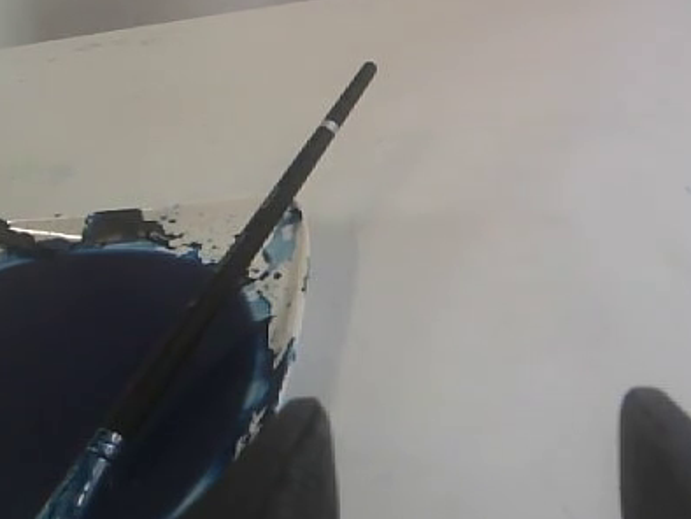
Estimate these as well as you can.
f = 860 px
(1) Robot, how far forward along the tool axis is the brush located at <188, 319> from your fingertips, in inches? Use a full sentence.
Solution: Along where the gripper points, the separation between its tips and the brush located at <188, 319> is 9.5 inches.
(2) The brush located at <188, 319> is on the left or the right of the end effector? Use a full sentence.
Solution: Compared with the jaws, the brush located at <188, 319> is off to the left.
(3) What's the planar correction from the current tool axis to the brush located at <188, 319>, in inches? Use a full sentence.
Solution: To line the gripper up with the brush located at <188, 319> in its own frame, it should move 4.6 inches to the left and 3.8 inches down.
